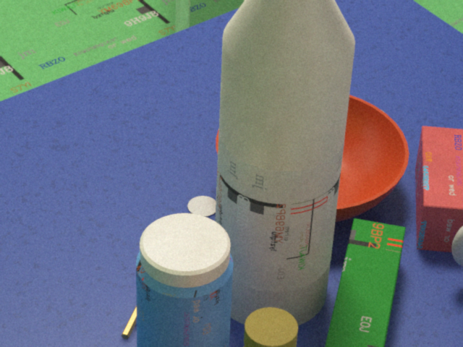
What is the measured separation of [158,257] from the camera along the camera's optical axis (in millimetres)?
916

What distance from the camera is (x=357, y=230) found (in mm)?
1082

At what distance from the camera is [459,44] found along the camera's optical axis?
1346mm

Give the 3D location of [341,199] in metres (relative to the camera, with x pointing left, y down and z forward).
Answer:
(-0.091, 0.021, 1.162)

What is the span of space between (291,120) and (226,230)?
0.406ft

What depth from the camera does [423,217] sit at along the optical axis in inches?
43.35

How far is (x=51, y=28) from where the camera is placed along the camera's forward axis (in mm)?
2967

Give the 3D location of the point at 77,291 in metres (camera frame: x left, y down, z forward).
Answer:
(0.117, 0.090, 1.074)

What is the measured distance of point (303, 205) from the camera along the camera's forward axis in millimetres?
975

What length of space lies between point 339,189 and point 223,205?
19.4 cm

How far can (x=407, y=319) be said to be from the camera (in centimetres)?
106.5

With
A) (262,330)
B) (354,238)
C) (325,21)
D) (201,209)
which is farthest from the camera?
(201,209)

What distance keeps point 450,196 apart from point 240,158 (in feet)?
0.724

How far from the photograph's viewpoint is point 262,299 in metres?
1.032

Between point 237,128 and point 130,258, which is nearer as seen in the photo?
point 237,128

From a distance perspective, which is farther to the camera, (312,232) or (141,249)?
(312,232)

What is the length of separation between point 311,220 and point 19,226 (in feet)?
0.870
